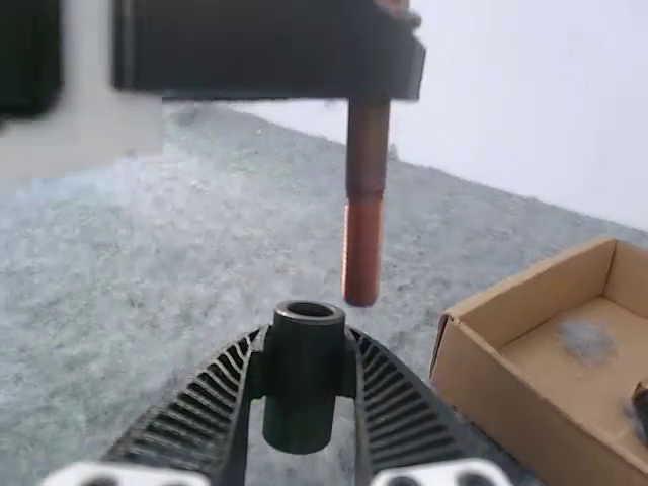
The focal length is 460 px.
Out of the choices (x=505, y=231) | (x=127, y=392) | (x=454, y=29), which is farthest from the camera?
(x=454, y=29)

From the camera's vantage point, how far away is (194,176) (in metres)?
0.449

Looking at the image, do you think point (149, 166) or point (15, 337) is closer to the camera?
point (15, 337)

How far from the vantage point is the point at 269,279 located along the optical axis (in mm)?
291

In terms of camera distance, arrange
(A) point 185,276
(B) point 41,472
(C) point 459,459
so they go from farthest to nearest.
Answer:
(A) point 185,276 → (B) point 41,472 → (C) point 459,459

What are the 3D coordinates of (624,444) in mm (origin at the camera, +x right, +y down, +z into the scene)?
(120, 84, 189)

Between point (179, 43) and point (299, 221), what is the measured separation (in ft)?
1.037

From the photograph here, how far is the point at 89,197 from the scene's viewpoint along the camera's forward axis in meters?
0.393

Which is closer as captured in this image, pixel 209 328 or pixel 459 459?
pixel 459 459

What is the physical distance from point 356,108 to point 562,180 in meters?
0.373

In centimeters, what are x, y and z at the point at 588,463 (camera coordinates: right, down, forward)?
(8.3, 7.1, 14.8)

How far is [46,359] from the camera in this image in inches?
8.70

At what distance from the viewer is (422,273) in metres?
0.304

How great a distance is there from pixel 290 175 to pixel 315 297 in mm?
215

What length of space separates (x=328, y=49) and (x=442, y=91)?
424 mm

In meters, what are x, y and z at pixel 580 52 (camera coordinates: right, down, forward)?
(0.200, -0.156, 0.371)

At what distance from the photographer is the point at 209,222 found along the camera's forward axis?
360 mm

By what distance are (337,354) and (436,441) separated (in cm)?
4.1

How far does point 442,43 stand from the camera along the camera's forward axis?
44.6cm

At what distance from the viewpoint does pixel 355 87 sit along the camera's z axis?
0.259ft

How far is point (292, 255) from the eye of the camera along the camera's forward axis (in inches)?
12.55

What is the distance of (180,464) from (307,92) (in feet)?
0.207
